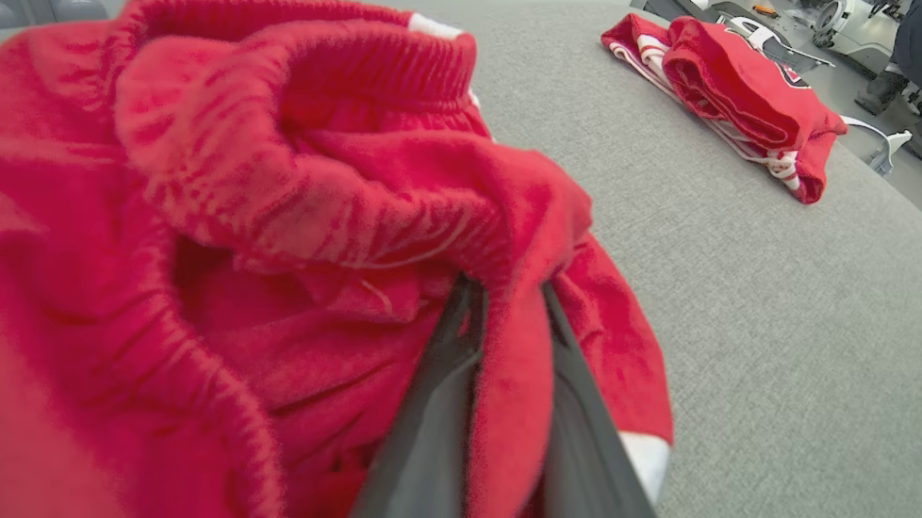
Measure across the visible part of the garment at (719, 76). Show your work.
Actual size ≈ 16.9 cm
Edge pixels: (652, 22), (826, 162)
Size in the image = √((826 − 652)² + (162 − 22)²) = 223 px
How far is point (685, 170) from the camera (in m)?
0.279
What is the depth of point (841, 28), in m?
2.099
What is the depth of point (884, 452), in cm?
20.0
